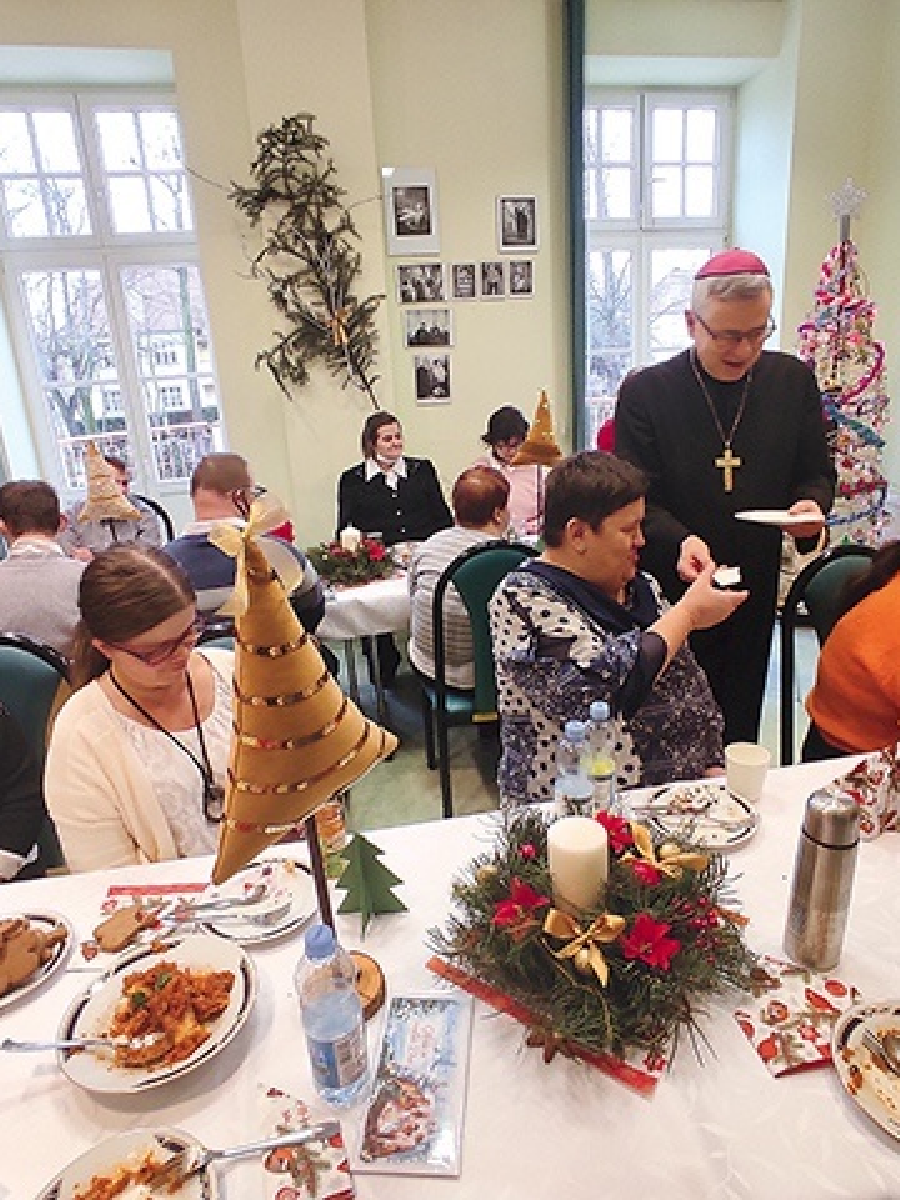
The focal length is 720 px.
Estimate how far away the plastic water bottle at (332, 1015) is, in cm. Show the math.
Opposite edges: (316, 922), (350, 1107)
Real size across the view: about 20.3 cm
Size in the image = sqrt((350 - 316)^2 + (1107 - 922)^2) = 188 px
Distance from the camera = focal length * real size / size in the image = 720 * 20.3 / 188 = 77.7 cm
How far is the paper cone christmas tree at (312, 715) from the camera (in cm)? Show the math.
Opposite edges: (262, 502), (262, 853)
Real size across the view: about 36.9 cm
Size in the image = 853 - 502 = 351 px
Distance from the camera = focal length * real size / size in the image = 720 * 36.9 / 351 = 75.7 cm
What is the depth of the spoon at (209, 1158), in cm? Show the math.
Opposite edges: (160, 1146), (340, 1128)
Real size across the view: about 18.3 cm
Size in the image = sqrt((340 - 160)^2 + (1146 - 1128)^2) = 181 px
Distance from the camera = focal length * real size / size in the image = 720 * 18.3 / 181 = 72.8 cm
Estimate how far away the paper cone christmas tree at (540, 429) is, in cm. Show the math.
Opposite edges: (544, 390), (512, 464)
Real size across the view: about 34.3 cm
Size in the image = sqrt((544 - 512)^2 + (464 - 390)^2) = 81 px
Distance from the camera = focal length * real size / size in the image = 720 * 34.3 / 81 = 304.9 cm
